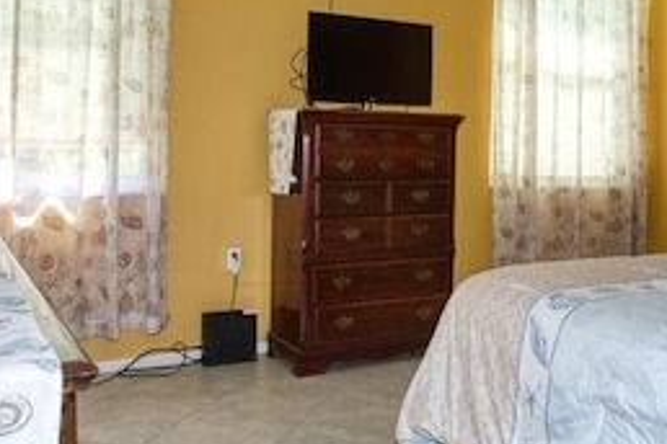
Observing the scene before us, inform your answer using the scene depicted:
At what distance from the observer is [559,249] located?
4.90 m

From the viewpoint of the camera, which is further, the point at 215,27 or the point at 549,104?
the point at 549,104

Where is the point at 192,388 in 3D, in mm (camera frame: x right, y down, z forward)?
(-582, 714, 3698)

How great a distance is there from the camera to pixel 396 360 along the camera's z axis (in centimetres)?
410

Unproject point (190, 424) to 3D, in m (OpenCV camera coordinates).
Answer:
(-0.52, 0.76, 3.25)

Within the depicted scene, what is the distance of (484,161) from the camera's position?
4.72m

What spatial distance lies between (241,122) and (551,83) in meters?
1.95

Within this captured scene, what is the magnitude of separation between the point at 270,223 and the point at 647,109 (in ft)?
8.82

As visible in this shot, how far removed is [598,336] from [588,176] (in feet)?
10.6

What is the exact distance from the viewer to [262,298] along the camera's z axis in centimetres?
427

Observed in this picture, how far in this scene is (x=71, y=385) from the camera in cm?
97

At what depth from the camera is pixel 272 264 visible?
4.23m

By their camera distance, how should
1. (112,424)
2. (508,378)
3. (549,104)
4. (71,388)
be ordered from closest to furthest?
(71,388) < (508,378) < (112,424) < (549,104)

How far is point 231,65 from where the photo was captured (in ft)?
13.4

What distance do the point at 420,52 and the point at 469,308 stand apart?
2.22 meters

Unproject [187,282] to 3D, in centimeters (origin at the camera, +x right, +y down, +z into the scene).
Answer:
(-68, 28, 412)

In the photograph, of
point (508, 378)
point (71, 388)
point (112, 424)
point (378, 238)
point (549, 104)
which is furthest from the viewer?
point (549, 104)

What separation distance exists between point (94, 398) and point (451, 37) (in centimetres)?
265

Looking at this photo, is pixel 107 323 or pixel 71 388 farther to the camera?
pixel 107 323

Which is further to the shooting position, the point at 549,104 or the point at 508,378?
the point at 549,104

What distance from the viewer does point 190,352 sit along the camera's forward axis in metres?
4.12

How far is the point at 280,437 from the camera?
10.1 ft

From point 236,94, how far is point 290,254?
873 millimetres
